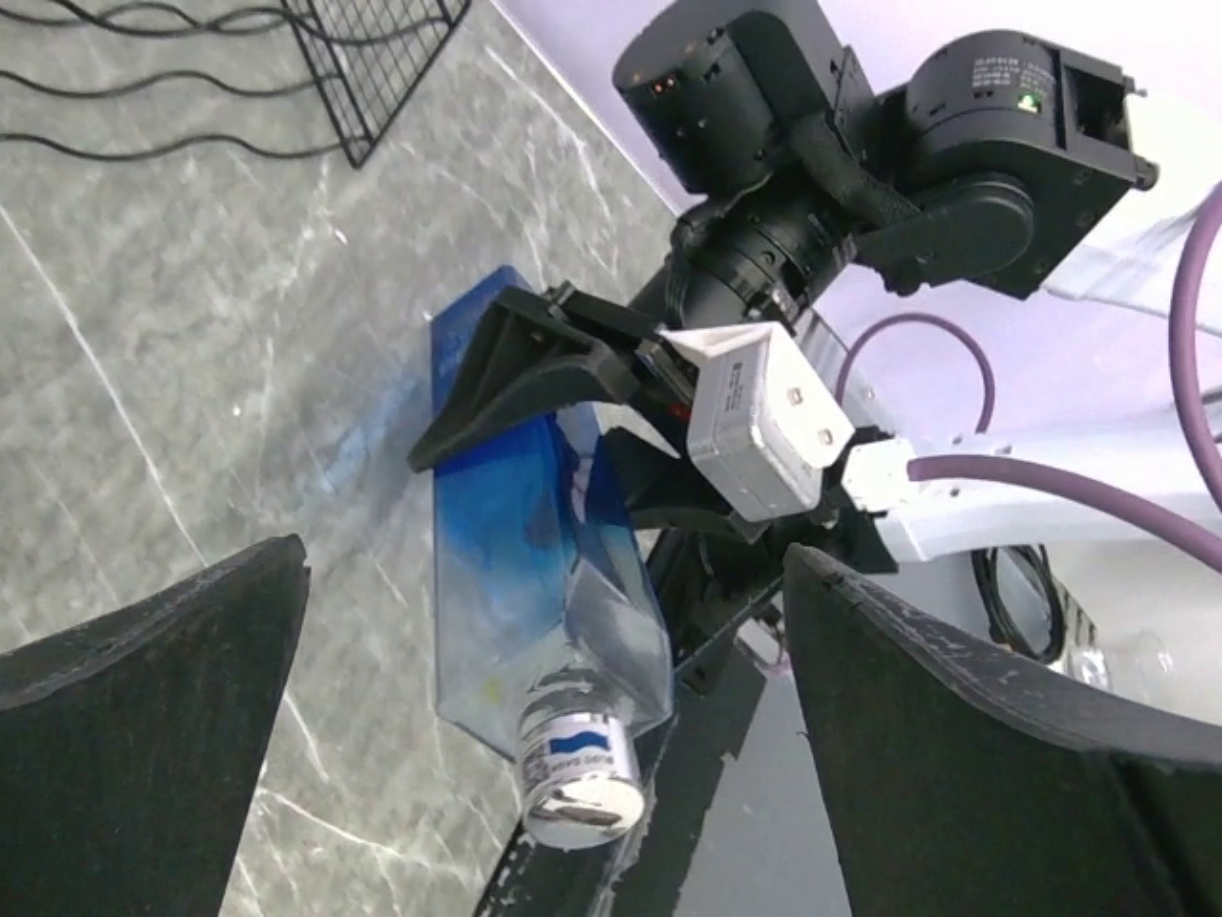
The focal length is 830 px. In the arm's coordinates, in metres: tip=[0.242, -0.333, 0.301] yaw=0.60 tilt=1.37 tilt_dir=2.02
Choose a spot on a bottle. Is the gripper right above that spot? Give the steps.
Bottle: at (552, 639)
Going straight down, the gripper lands at: (175, 718)
Offset right in the picture ≈ 0.066 m
Offset up in the picture ≈ 0.011 m
Picture right, in the arm's axes = (cos(yaw), sin(yaw)) = (cos(0.60), sin(0.60)) = (0.825, 0.565)
Picture up, in the arm's axes = (-sin(yaw), cos(yaw)) = (-0.565, 0.825)
Move = offset right × picture right + offset up × picture up = 0.066 × (0.825, 0.565) + 0.011 × (-0.565, 0.825) = (0.048, 0.046) m
Target = tip + move = (0.242, -0.333) + (0.048, 0.046) = (0.290, -0.287) m
Distance to move = √(0.048² + 0.046²) = 0.066 m
Lined up (within 0.02 m)? 0.066 ≥ 0.02, so no
